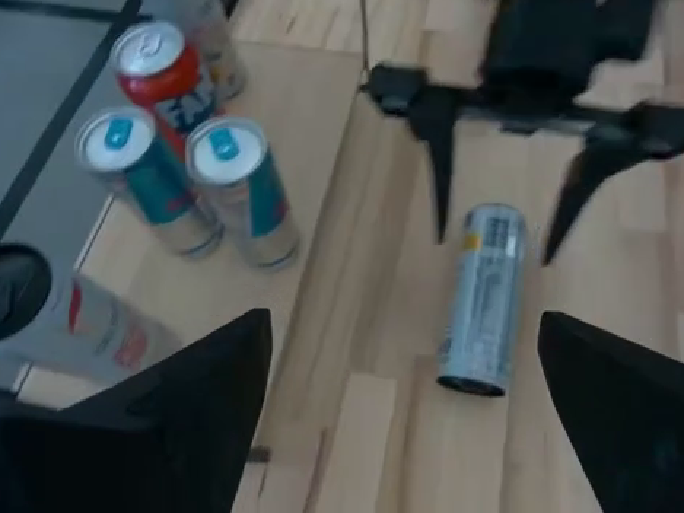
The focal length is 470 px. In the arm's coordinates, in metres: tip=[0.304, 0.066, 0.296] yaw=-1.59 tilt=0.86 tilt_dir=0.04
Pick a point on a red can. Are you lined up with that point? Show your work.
Red can: pixel (162, 76)
Going straight down, the gripper lands at: (415, 465)
Gap right in the image ≈ -0.176 m
Gap up in the image ≈ 0.244 m
Image right, in the arm's axes = (cos(yaw), sin(yaw)) = (cos(-1.59), sin(-1.59)) = (-0.019, -1.000)
Image up, in the arm's axes = (-sin(yaw), cos(yaw)) = (1.000, -0.019)
Move = gap right * image right + gap up * image up = -0.176 * (-0.019, -1.000) + 0.244 * (1.000, -0.019) = (0.247, 0.171) m
Goal = tip + move = (0.304, 0.066) + (0.247, 0.171) = (0.551, 0.237) m
Length of the move = sqrt(0.247^2 + 0.171^2) = 0.300 m
Lined up (within 0.02 m)? 0.300 >= 0.02, so no
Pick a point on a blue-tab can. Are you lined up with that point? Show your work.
Blue-tab can: pixel (127, 156)
Going straight down, the gripper lands at: (415, 465)
Gap right in the image ≈ -0.173 m
Gap up in the image ≈ 0.159 m
Image right, in the arm's axes = (cos(yaw), sin(yaw)) = (cos(-1.59), sin(-1.59)) = (-0.019, -1.000)
Image up, in the arm's axes = (-sin(yaw), cos(yaw)) = (1.000, -0.019)
Move = gap right * image right + gap up * image up = -0.173 * (-0.019, -1.000) + 0.159 * (1.000, -0.019) = (0.162, 0.170) m
Goal = tip + move = (0.304, 0.066) + (0.162, 0.170) = (0.466, 0.236) m
Length of the move = sqrt(0.162^2 + 0.170^2) = 0.235 m
Lined up (within 0.02 m)? 0.235 >= 0.02, so no
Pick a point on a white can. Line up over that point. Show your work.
White can: pixel (24, 308)
Going straight down, the gripper lands at: (415, 465)
Gap right in the image ≈ -0.192 m
Gap up in the image ≈ 0.052 m
Image right, in the arm's axes = (cos(yaw), sin(yaw)) = (cos(-1.59), sin(-1.59)) = (-0.019, -1.000)
Image up, in the arm's axes = (-sin(yaw), cos(yaw)) = (1.000, -0.019)
Move = gap right * image right + gap up * image up = -0.192 * (-0.019, -1.000) + 0.052 * (1.000, -0.019) = (0.056, 0.191) m
Goal = tip + move = (0.304, 0.066) + (0.056, 0.191) = (0.360, 0.257) m
Length of the move = sqrt(0.056^2 + 0.191^2) = 0.199 m
Lined up before moving (within 0.02 m)? 0.199 >= 0.02, so no
